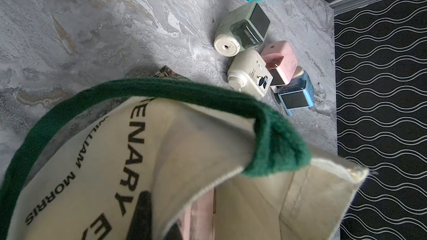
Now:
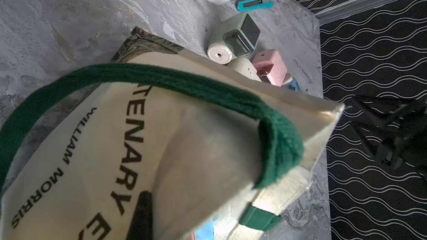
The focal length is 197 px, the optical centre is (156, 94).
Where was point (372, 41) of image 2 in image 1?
[391, 31]
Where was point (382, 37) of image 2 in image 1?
[402, 28]
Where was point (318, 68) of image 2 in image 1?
[332, 61]
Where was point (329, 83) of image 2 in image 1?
[343, 76]
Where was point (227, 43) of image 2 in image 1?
[234, 34]
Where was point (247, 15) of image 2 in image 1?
[257, 5]
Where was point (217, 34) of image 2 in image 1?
[225, 25]
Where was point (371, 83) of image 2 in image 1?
[388, 76]
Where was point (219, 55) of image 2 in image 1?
[226, 47]
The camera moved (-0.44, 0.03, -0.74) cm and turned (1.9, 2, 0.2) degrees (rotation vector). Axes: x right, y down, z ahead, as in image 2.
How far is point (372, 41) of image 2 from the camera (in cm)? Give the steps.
Same point in image 1: (391, 31)
Lens distortion: small, but non-square pixels can throw off triangulation
Estimated depth ≈ 63.2 cm
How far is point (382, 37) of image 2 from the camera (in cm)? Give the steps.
Same point in image 1: (402, 28)
Lens distortion: small, but non-square pixels can throw off triangulation
Estimated depth ≈ 61.3 cm
